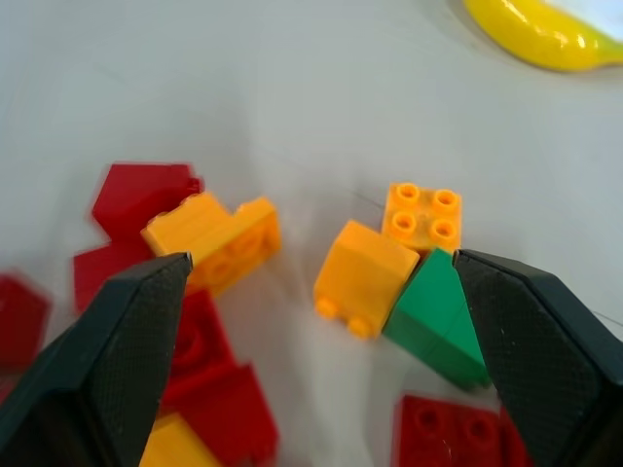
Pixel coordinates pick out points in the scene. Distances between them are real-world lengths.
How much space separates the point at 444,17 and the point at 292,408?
0.921ft

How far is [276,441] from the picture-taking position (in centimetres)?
11.3

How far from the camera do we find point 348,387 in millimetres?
136

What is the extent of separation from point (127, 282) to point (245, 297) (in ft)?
0.264

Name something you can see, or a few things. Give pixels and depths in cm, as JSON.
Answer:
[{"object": "orange-yellow brick", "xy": [361, 275], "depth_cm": 13.2}]

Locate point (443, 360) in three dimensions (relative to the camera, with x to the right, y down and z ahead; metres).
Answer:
(0.046, 0.043, 0.129)

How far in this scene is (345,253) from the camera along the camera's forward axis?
0.133m

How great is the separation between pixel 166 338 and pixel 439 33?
0.274 m

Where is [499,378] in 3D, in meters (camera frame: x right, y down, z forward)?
(0.041, 0.031, 0.080)

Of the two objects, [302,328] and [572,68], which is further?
[572,68]

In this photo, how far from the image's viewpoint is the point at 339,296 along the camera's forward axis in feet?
0.444

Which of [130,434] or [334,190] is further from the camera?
[334,190]

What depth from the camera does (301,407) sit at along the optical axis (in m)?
0.130

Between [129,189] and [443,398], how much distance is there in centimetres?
13.8

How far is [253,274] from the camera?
0.158 m

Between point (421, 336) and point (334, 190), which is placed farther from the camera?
point (334, 190)

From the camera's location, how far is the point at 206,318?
0.120 m

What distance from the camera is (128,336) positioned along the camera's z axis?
0.215ft
